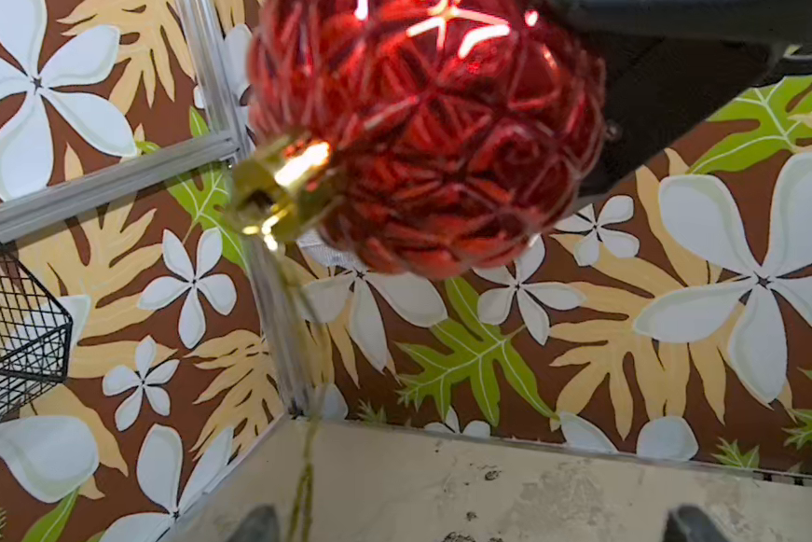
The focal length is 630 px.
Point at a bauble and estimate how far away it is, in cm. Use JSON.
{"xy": [424, 81], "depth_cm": 7.6}
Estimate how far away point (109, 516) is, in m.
0.70
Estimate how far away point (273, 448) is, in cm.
85.2
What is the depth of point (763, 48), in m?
0.13
